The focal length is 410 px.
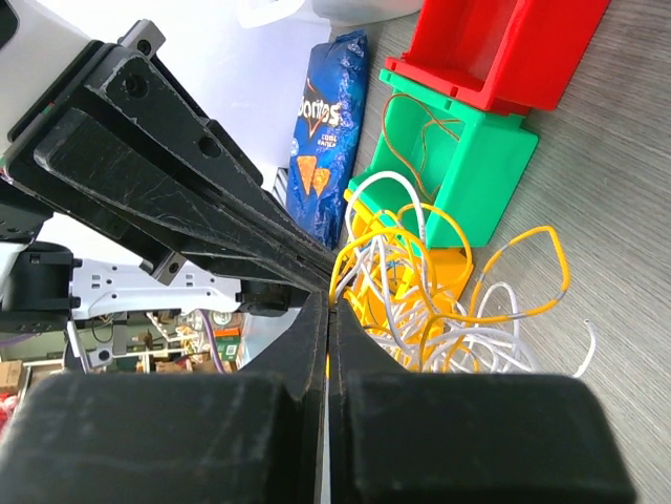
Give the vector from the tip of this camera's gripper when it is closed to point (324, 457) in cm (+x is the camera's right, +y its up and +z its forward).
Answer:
(0.0, -2.4, -6.6)

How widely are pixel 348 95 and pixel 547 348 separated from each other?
388mm

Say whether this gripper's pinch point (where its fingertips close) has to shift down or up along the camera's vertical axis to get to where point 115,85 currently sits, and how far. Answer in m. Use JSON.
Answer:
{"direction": "up", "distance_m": 0.075}

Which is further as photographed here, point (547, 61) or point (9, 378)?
point (9, 378)

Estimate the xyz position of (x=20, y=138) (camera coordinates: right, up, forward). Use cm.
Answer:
(-10.7, 3.8, 13.8)

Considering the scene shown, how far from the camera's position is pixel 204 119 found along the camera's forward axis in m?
0.185

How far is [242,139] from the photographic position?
0.787m

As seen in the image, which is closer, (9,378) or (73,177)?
(73,177)

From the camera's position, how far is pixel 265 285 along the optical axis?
56.9 centimetres

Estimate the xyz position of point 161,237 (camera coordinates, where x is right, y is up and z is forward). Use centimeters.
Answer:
(-7.8, 0.6, 18.2)

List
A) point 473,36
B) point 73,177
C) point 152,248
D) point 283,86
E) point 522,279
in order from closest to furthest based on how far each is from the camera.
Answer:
1. point 73,177
2. point 152,248
3. point 522,279
4. point 473,36
5. point 283,86

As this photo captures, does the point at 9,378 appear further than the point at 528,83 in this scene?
Yes

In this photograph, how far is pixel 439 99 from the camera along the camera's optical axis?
305 mm

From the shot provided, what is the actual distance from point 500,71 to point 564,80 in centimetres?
7.0

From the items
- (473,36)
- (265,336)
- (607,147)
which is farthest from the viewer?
(265,336)

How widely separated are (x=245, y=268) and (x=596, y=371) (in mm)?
247

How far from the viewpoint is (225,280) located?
0.544m

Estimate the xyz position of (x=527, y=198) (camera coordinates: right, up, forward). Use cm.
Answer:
(15.4, 4.2, 32.9)

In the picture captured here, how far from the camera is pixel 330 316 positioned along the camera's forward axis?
11.7 cm

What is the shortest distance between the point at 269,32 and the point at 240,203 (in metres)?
0.626

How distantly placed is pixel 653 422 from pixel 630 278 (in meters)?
0.088

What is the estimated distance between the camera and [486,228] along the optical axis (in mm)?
349

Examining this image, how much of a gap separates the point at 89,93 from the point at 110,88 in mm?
12

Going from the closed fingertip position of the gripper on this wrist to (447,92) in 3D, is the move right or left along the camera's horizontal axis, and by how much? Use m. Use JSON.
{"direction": "right", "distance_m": 0.084}

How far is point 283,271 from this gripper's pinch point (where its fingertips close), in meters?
0.035

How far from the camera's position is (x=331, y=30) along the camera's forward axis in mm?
646

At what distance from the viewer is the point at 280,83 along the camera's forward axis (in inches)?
29.26
